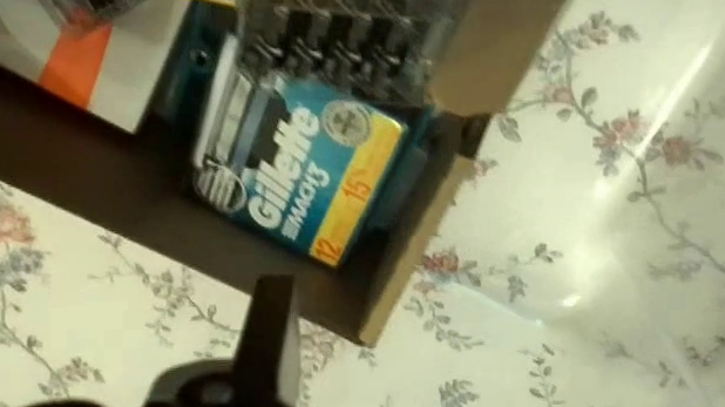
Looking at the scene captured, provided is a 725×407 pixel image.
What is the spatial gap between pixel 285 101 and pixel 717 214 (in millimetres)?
215

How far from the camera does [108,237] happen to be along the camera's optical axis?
0.455 m

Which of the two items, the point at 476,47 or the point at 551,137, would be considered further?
the point at 551,137

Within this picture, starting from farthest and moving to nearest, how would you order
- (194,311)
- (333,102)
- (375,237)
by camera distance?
(194,311) → (375,237) → (333,102)

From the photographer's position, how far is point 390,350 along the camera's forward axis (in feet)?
1.548

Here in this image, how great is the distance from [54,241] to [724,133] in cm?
34.0

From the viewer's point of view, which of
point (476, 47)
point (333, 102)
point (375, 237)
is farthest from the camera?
point (375, 237)

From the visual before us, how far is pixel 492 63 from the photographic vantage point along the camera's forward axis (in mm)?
283

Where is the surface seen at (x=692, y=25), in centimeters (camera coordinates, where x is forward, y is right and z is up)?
(37.0, 14.3, 7.7)

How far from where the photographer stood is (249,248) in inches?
14.78

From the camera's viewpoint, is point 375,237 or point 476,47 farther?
point 375,237

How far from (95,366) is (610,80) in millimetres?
325

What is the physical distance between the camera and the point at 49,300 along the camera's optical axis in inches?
18.95

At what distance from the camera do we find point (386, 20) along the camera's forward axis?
30.0cm

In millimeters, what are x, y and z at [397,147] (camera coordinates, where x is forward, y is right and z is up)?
(340, 14, 22)

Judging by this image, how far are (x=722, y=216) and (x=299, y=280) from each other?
0.665ft

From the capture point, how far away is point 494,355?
46.5 cm

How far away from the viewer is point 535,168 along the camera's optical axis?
1.352ft

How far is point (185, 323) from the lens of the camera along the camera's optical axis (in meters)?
0.472

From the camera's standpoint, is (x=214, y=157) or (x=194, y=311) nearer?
(x=214, y=157)

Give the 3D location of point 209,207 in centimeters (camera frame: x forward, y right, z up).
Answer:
(38.2, -6.8, -0.1)

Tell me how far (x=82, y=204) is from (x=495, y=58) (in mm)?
179

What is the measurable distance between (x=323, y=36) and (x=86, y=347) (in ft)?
0.921
